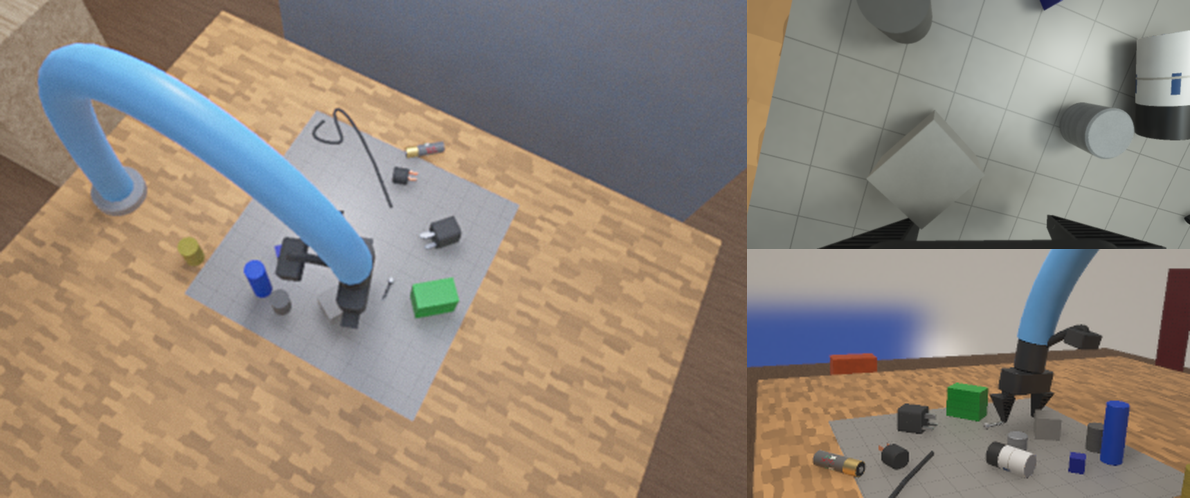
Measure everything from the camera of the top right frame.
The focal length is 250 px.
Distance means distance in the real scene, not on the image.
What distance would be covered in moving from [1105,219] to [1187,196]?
68mm

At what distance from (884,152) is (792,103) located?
0.195ft

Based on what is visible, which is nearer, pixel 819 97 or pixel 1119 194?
pixel 819 97

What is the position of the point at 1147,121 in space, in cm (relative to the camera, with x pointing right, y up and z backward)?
(11.0, 0.2, -15.2)

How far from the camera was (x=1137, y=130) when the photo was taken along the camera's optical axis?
0.161m

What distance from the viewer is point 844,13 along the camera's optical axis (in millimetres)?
138

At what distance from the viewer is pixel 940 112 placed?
6.11 inches

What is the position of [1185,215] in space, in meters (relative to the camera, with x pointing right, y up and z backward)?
(0.171, -0.072, -0.194)

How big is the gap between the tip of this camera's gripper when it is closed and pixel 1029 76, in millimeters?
94

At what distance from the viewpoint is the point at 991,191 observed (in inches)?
6.70

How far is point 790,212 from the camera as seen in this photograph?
156mm

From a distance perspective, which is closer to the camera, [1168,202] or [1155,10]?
[1155,10]

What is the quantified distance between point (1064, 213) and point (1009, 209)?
4.2 centimetres

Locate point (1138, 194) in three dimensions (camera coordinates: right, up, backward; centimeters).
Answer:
(12.8, -5.2, -18.5)

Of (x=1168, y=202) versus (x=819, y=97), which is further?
(x=1168, y=202)

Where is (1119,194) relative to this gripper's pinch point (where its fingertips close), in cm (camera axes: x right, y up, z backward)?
(10.3, 0.6, -3.7)

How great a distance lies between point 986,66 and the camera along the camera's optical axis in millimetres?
153

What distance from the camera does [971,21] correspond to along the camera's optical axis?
5.79 inches

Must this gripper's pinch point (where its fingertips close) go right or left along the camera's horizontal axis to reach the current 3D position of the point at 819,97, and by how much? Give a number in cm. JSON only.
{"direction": "left", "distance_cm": 9.7}

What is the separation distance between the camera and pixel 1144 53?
146 mm

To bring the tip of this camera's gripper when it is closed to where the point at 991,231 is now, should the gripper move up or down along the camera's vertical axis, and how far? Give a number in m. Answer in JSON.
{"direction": "down", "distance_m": 0.019}

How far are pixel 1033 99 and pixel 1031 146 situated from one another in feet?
0.105

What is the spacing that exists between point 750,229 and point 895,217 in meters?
0.089

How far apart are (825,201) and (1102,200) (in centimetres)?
19.3

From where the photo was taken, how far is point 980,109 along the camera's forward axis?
0.158 meters
